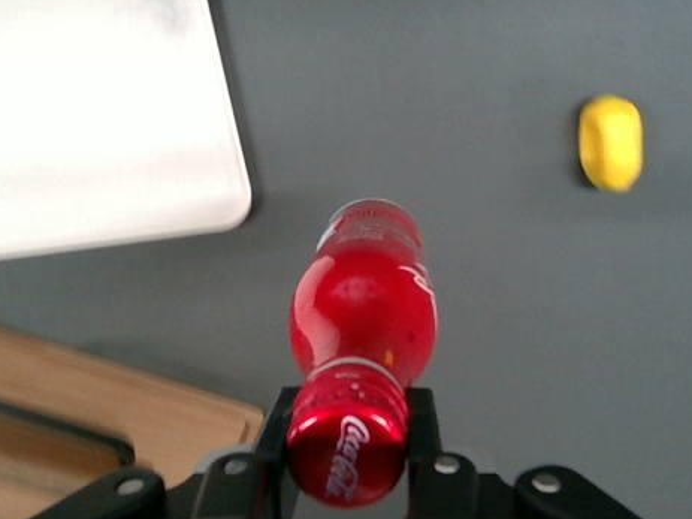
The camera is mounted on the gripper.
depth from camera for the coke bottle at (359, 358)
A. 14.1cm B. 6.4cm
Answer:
A
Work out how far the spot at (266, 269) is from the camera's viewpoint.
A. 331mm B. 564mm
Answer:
B
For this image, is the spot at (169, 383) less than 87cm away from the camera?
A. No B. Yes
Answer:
B
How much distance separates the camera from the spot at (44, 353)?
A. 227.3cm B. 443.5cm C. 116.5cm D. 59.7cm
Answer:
D
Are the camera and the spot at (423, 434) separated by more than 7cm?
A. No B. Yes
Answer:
B
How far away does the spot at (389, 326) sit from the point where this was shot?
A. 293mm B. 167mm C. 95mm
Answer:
B
